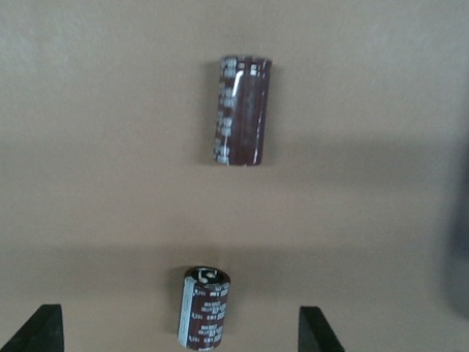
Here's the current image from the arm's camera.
The breadth of the electrolytic capacitor at (x=205, y=309) is about 2.9 centimetres.
The physical length of the electrolytic capacitor at (x=205, y=309) comes to roughly 5.2 centimetres.
